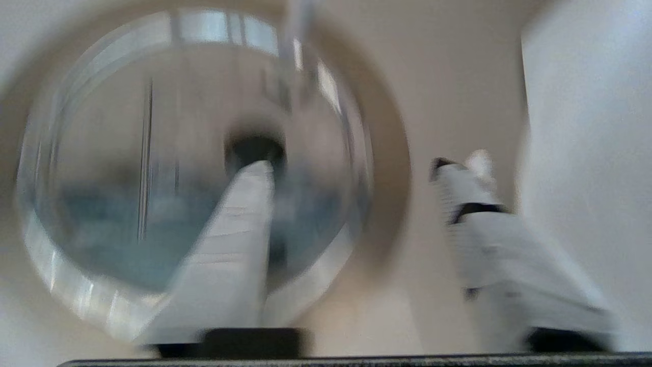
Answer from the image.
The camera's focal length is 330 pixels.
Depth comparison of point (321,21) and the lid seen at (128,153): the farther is point (321,21).
